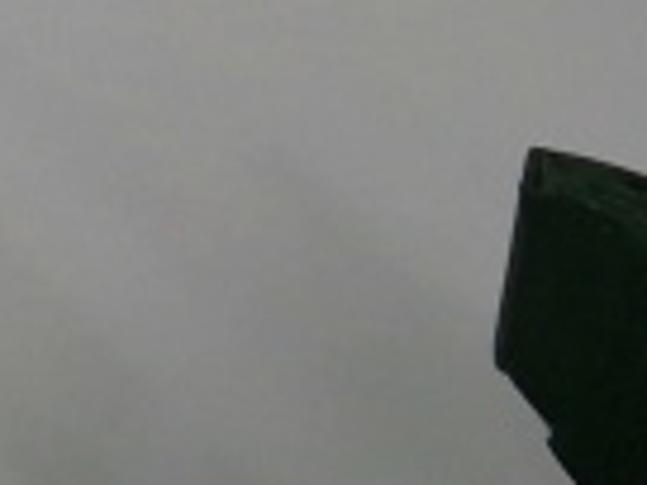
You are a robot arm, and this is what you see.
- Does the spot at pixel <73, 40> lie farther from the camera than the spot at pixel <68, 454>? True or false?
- true
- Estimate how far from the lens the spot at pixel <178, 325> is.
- About 0.19 m from the camera.
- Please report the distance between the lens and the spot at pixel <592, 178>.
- I'd estimate 0.10 m.
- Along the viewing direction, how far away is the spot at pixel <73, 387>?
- Around 0.18 m.
